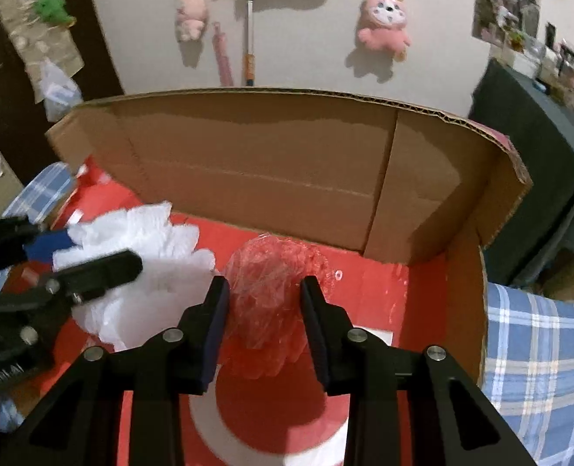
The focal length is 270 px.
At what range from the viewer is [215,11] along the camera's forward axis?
78.8 centimetres

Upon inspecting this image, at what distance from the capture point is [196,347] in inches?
2.93

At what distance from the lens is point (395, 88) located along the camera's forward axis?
2.899 feet

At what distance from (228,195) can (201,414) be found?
0.177m

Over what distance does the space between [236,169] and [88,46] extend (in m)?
1.521

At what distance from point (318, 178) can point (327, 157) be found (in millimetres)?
19

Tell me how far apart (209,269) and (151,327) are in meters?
0.049

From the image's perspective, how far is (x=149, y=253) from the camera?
13.2 cm

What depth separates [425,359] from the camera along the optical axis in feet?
0.225

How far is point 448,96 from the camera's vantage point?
81.8 centimetres

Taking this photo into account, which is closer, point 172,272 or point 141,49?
point 172,272

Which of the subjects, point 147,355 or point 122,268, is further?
point 122,268

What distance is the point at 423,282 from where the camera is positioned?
0.199 meters

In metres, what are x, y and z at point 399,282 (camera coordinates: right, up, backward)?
(0.095, -0.042, -0.210)

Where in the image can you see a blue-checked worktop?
[539, 356]

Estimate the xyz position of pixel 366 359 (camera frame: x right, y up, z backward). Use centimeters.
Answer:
(2.4, -3.7, -7.0)

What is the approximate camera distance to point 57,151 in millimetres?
180

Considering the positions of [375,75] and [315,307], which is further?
[375,75]
